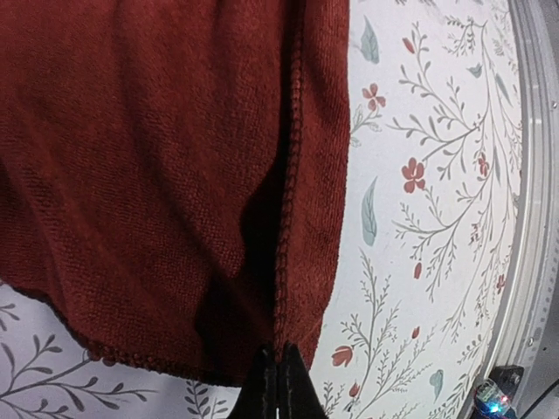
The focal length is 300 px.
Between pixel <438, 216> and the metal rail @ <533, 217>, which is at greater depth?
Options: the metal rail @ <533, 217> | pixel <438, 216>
the metal rail @ <533, 217>
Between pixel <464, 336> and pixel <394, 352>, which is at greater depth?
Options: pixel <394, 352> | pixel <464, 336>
pixel <464, 336>
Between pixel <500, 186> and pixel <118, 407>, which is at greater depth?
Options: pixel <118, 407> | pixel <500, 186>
pixel <500, 186>
